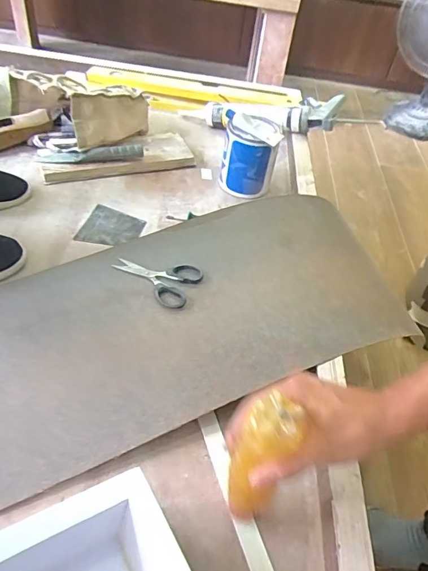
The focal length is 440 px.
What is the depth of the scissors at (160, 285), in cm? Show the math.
Edges: (112, 266), (203, 275)
Actual span parallel to the image plane ~ 12.6 cm
Span in the image = sqrt((203 - 112)**2 + (275 - 266)**2) = 91 px
Distance = focal length * actual span / span in the image = 440 * 12.6 / 91 = 60.9 cm
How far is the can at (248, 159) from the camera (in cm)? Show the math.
Edges: (256, 116), (236, 197)
Actual span parallel to the image plane ~ 15.2 cm
Span in the image = sqrt((256 - 236)**2 + (197 - 116)**2) = 83 px
Distance = focal length * actual span / span in the image = 440 * 15.2 / 83 = 80.6 cm
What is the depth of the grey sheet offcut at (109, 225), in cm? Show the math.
Edges: (81, 225), (145, 225)
Actual span parallel to the image plane ~ 10.6 cm
Span in the image = 145 - 81 = 64 px
Distance = focal length * actual span / span in the image = 440 * 10.6 / 64 = 72.9 cm
